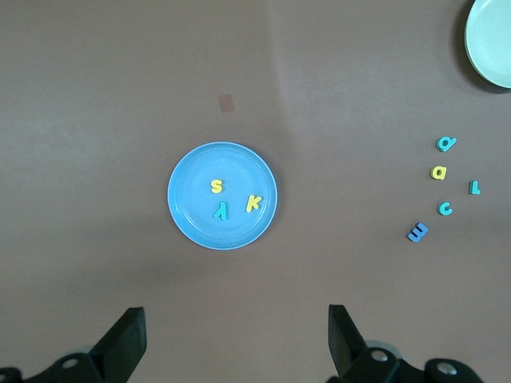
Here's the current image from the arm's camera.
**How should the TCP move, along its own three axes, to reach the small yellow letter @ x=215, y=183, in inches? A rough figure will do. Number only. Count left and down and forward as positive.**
3, -2, 16

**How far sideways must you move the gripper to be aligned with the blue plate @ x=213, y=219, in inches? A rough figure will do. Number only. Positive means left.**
3

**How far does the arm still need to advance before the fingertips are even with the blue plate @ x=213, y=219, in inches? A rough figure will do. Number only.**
17

